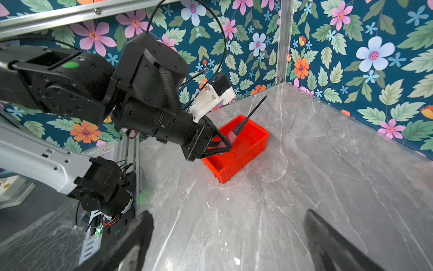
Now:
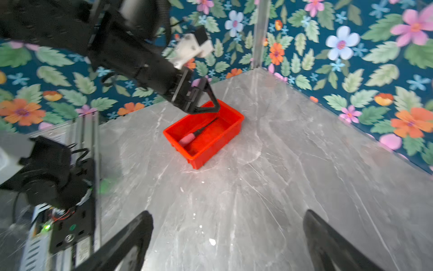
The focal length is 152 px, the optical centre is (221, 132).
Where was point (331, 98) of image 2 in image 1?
[366, 111]
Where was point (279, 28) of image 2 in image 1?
[303, 43]
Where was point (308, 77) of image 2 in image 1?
[338, 90]
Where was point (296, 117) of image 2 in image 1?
[325, 133]
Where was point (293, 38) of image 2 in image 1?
[318, 52]
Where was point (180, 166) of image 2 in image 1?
[207, 182]
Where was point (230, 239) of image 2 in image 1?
[255, 260]
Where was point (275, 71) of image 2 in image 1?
[300, 85]
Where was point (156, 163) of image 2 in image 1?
[185, 178]
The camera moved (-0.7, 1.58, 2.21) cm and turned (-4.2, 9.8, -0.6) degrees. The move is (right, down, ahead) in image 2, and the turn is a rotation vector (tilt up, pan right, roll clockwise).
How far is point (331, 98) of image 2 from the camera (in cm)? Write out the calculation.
In image 1: (366, 111)
Lens distortion: small
Without the rotation = (366, 111) rotated by (4.2, -9.8, 0.6) degrees = (324, 104)
Shift in x = 324 - 331 = -7 px, too small to triangulate
Estimated depth ≈ 54.2 cm
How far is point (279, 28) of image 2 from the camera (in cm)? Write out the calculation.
In image 1: (303, 43)
Lens distortion: small, but non-square pixels can throw off triangulation
Estimated depth ≈ 63.7 cm
